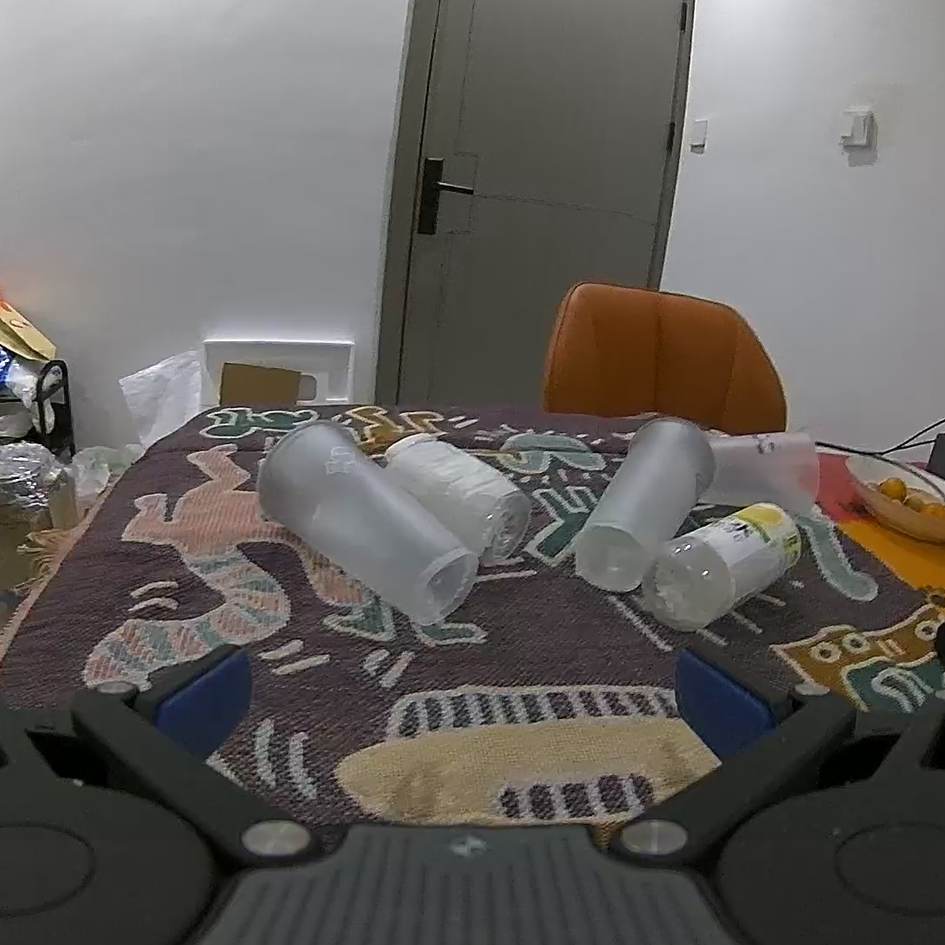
Width-wise, the frosted cup at [335, 498] comes in at 0.06 m.
By my estimate, the frosted cup at [335, 498] is 0.40 m from the camera.
